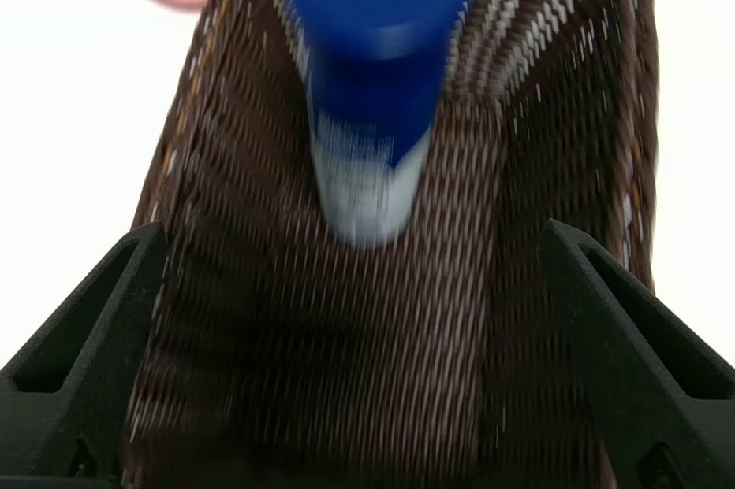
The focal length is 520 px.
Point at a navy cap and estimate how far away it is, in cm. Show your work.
Position in the image: (374, 16)
Edge pixels: (297, 16), (457, 16)
Span in pixels = 457 - 297 = 160 px
True span: about 4.7 cm
Depth = focal length * true span / span in pixels = 520 * 4.7 / 160 = 15.3 cm
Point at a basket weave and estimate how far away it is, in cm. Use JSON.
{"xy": [356, 400], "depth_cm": 28.2}
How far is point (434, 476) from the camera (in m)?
0.268
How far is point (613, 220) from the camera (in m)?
0.204
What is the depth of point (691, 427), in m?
0.074
